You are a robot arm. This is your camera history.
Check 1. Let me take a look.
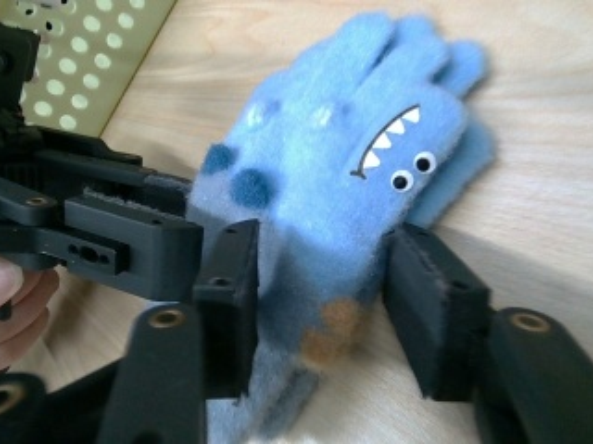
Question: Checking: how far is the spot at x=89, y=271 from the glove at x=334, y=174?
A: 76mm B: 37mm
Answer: A: 76mm

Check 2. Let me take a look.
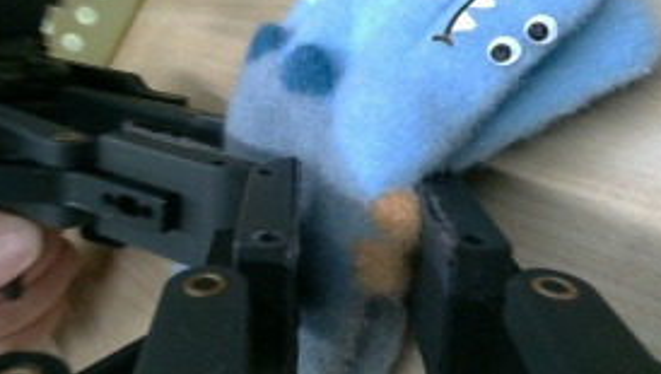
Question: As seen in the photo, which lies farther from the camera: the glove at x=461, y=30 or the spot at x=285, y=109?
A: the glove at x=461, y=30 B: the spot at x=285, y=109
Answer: B: the spot at x=285, y=109

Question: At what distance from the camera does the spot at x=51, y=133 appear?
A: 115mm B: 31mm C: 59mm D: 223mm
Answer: A: 115mm

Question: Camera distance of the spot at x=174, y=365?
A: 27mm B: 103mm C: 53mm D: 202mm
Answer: C: 53mm

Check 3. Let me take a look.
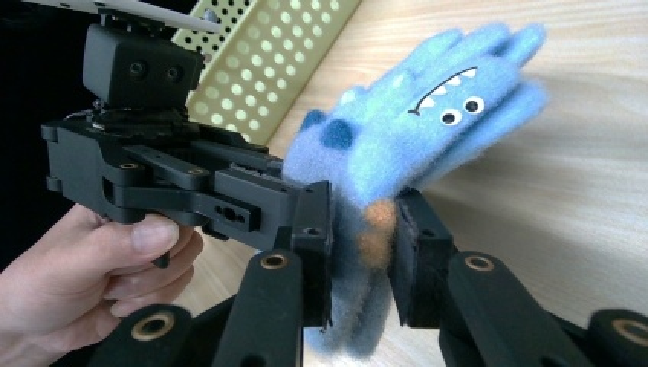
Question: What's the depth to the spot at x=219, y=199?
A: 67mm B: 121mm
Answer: B: 121mm

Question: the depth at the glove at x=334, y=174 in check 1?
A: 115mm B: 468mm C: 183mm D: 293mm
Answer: A: 115mm

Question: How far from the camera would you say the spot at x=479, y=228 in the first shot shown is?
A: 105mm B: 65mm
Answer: A: 105mm

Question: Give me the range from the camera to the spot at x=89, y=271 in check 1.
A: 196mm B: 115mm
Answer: B: 115mm

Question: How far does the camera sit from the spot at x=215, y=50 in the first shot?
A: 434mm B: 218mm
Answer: B: 218mm

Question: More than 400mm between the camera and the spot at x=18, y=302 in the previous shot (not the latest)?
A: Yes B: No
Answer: B: No

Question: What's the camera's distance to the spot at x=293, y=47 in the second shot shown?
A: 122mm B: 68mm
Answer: A: 122mm

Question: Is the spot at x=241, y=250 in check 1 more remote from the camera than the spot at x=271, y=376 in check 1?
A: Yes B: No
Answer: B: No

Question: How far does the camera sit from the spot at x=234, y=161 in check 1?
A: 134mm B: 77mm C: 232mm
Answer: A: 134mm

